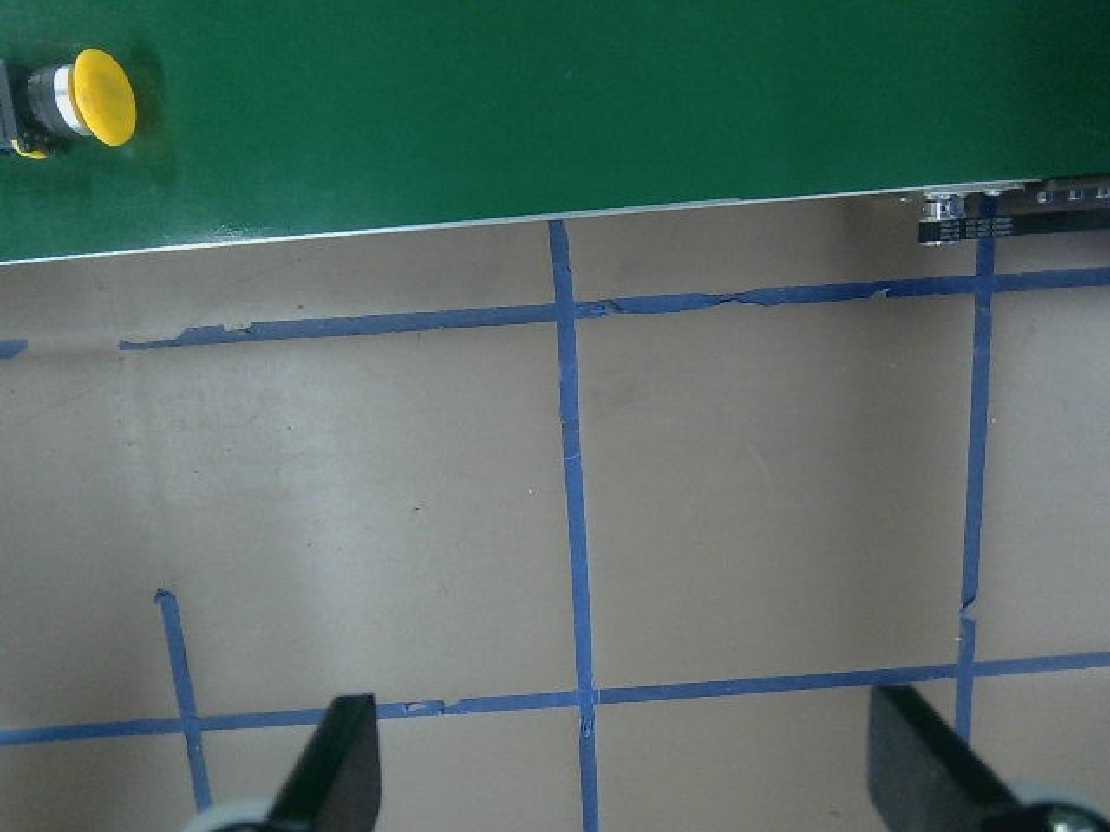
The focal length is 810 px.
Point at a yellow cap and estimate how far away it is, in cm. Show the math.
Location: (101, 87)
Edges: (76, 104), (131, 90)
Size in the image = √((131 - 76)² + (104 - 90)²) = 57 px
True size ≈ 2.5 cm
Depth = focal length · true size / size in the image = 810 · 2.5 / 57 = 35.5 cm
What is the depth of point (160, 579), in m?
0.478
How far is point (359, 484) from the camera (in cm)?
46.9
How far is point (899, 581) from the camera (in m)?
0.489
